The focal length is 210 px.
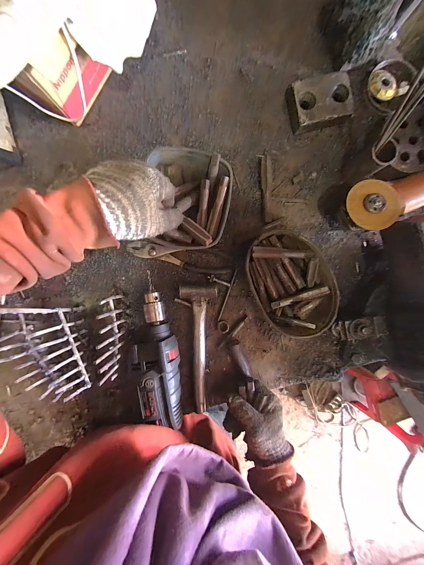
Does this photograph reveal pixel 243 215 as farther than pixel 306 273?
Yes

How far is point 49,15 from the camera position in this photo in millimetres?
239

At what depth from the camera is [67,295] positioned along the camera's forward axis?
407mm

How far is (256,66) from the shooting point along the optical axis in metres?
0.384

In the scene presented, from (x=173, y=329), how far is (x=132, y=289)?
0.373 feet

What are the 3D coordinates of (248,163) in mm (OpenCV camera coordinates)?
(69, -227, 403)

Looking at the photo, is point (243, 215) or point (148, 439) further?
point (243, 215)

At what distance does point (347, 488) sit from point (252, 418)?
153.5 cm

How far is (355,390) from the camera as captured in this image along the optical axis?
4.161 feet

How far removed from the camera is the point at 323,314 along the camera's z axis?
382 mm

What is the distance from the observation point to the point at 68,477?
0.181 m

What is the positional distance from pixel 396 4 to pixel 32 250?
575mm

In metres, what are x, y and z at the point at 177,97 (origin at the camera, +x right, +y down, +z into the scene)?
(-0.063, -0.338, 0.389)

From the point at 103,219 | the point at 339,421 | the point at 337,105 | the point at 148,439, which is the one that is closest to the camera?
the point at 103,219

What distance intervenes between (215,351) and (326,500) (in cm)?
157.9

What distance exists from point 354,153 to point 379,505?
6.046 ft

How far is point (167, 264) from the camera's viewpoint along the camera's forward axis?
41.4 cm

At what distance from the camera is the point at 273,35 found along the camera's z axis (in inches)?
14.84

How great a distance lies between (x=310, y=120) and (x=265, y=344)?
41.5 centimetres

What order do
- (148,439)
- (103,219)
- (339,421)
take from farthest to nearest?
(339,421) → (148,439) → (103,219)

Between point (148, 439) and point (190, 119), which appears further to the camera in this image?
point (190, 119)

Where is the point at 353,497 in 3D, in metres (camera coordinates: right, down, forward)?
(0.828, 1.263, 1.244)

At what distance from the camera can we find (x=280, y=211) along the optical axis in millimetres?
412
